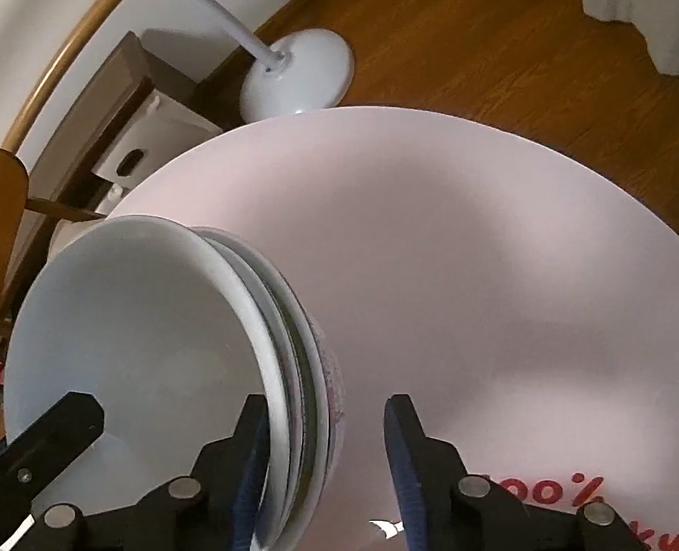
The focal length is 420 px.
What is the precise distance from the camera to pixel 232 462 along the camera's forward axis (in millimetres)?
85

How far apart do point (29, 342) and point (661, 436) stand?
0.24 m

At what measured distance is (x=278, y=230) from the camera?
0.671 feet

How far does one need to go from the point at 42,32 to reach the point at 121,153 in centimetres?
50.8

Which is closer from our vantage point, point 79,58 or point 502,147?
point 502,147

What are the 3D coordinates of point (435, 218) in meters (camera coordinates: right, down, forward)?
(0.038, -0.023, 0.163)

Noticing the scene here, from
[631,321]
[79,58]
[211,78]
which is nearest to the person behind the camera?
[631,321]

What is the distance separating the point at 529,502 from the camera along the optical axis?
12.7cm

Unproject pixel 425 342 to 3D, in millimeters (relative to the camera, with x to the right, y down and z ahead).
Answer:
(33, 25, 157)

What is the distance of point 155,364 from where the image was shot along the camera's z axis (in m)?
0.16

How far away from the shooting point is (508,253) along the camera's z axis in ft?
0.48

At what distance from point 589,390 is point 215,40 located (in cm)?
148.6

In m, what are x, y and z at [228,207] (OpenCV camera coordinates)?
(-0.061, -0.038, 0.226)

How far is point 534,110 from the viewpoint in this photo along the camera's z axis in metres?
0.82

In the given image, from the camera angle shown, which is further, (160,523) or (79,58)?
(79,58)

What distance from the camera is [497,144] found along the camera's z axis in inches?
6.05

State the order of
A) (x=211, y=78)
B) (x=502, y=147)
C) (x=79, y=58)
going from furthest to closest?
(x=211, y=78)
(x=79, y=58)
(x=502, y=147)

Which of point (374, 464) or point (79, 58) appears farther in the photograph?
point (79, 58)

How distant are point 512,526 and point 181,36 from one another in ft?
4.88

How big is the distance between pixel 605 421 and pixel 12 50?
58.29 inches

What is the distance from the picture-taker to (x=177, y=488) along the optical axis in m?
0.07

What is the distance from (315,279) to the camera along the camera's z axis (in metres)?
0.19

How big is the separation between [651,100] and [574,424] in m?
0.93
